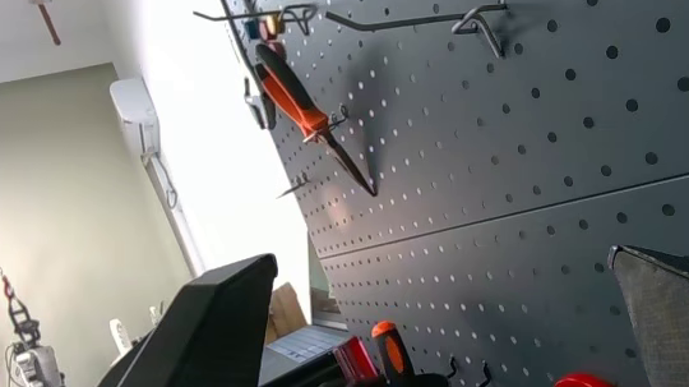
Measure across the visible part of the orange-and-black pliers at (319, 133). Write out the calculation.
Real span ≈ 14.0 cm
Endpoints: (257, 52), (357, 183)
Apparent span = √((357 − 257)² + (183 − 52)²) = 165 px
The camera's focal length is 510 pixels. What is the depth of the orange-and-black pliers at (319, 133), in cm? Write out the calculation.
Distance = focal length × real span / apparent span = 510 × 14.0 / 165 = 43.3 cm
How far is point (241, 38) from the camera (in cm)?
60.1
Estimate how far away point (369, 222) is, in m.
0.49
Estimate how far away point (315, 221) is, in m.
0.62
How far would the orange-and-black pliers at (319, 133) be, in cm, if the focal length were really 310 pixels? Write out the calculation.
Distance = focal length × real span / apparent span = 310 × 14.0 / 165 = 26.3 cm
